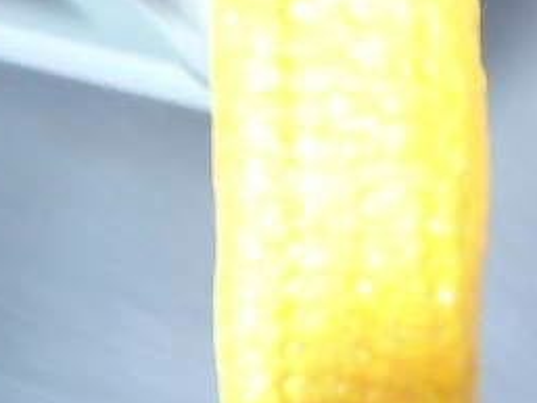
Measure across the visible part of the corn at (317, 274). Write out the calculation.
Real size ~ 4.2 cm
Edges: (216, 276), (477, 273)
Size in pixels = sqrt((477 - 216)**2 + (276 - 273)**2) = 261 px
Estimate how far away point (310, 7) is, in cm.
13.5
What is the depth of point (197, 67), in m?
0.308
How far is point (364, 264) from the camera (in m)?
0.142
